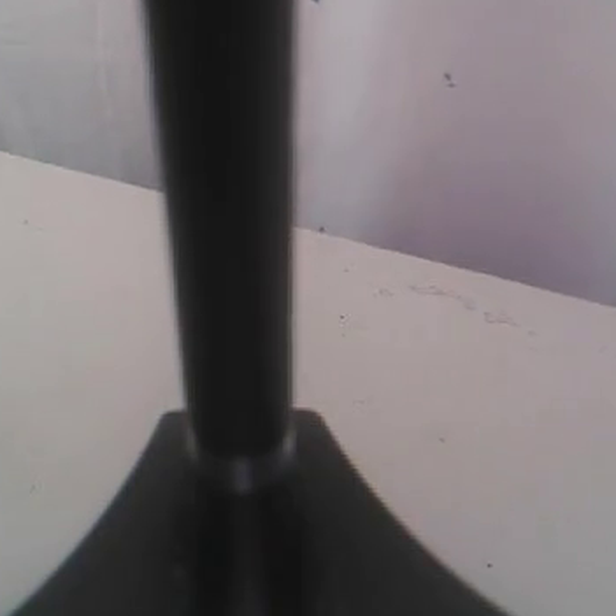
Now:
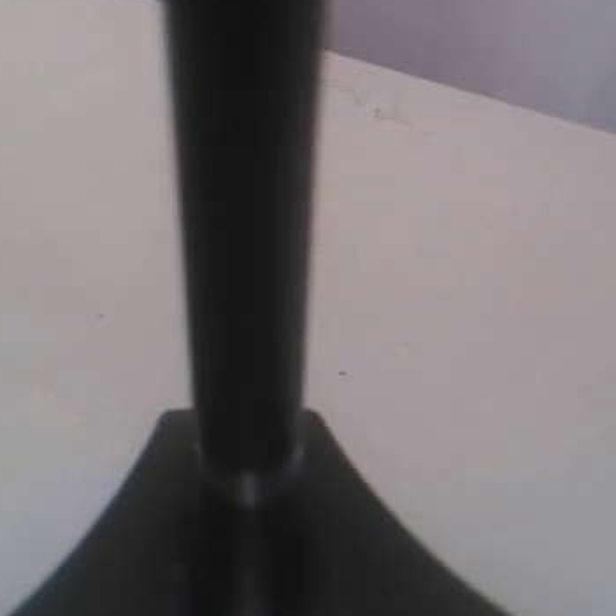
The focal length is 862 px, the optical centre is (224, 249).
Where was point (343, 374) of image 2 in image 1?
[485, 565]
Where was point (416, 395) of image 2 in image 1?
[555, 584]
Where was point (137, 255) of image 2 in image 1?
hidden
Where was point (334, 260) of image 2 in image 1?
[464, 457]
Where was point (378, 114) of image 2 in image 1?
[487, 320]
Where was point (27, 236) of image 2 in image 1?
hidden
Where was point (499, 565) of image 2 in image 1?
out of view
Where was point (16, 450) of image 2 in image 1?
out of view
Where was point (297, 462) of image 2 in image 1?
on the gripper
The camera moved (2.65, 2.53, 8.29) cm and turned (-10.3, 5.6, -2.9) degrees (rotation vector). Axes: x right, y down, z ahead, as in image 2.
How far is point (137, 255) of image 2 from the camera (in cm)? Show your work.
In image 1: hidden, so can't triangulate
Depth by eye ≈ 41.7 cm
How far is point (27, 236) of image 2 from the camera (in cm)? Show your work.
In image 1: hidden, so can't triangulate
Depth by eye ≈ 43.5 cm
